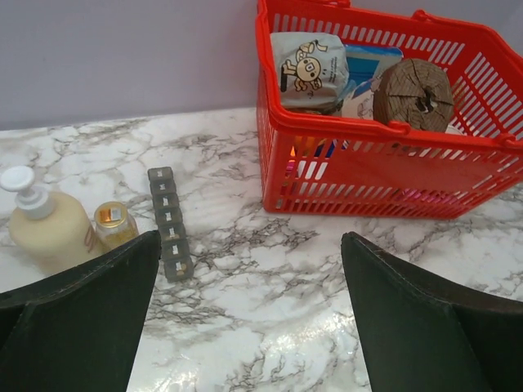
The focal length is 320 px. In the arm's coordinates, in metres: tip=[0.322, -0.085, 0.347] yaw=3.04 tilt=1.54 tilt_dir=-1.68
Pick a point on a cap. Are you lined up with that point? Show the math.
Cap: at (33, 200)
Going straight down, the gripper lands at: (213, 371)
Offset right in the picture: about -0.201 m
Offset up in the picture: about 0.121 m
Picture right, in the arm's axes = (cos(yaw), sin(yaw)) = (cos(3.04), sin(3.04)) = (-0.995, 0.101)
Picture up, in the arm's axes = (-sin(yaw), cos(yaw)) = (-0.101, -0.995)
Move = offset right * picture right + offset up * picture up = -0.201 * (-0.995, 0.101) + 0.121 * (-0.101, -0.995) = (0.188, -0.141) m
Goal = tip + move = (0.322, -0.085) + (0.188, -0.141) = (0.510, -0.226) m
Length of the move = sqrt(0.188^2 + (-0.141)^2) = 0.235 m
Lined up (within 0.02 m)? 0.235 >= 0.02, so no
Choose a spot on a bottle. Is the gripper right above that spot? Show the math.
Bottle: at (50, 224)
Going straight down, the gripper lands at: (213, 371)
Offset right in the picture: about -0.195 m
Offset up in the picture: about 0.115 m
Picture right, in the arm's axes = (cos(yaw), sin(yaw)) = (cos(3.04), sin(3.04)) = (-0.995, 0.101)
Picture up, in the arm's axes = (-sin(yaw), cos(yaw)) = (-0.101, -0.995)
Move = offset right * picture right + offset up * picture up = -0.195 * (-0.995, 0.101) + 0.115 * (-0.101, -0.995) = (0.182, -0.134) m
Goal = tip + move = (0.322, -0.085) + (0.182, -0.134) = (0.504, -0.219) m
Length of the move = sqrt(0.182^2 + (-0.134)^2) = 0.226 m
Lined up (within 0.02 m)? 0.226 >= 0.02, so no
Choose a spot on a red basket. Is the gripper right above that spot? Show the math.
Red basket: at (369, 177)
Going straight down, the gripper lands at: (213, 371)
Offset right in the picture: about 0.195 m
Offset up in the picture: about 0.230 m
Picture right, in the arm's axes = (cos(yaw), sin(yaw)) = (cos(3.04), sin(3.04)) = (-0.995, 0.101)
Picture up, in the arm's axes = (-sin(yaw), cos(yaw)) = (-0.101, -0.995)
Move = offset right * picture right + offset up * picture up = 0.195 * (-0.995, 0.101) + 0.230 * (-0.101, -0.995) = (-0.217, -0.209) m
Goal = tip + move = (0.322, -0.085) + (-0.217, -0.209) = (0.105, -0.294) m
Length of the move = sqrt((-0.217)^2 + (-0.209)^2) = 0.301 m
Lined up (within 0.02 m)? 0.301 >= 0.02, so no
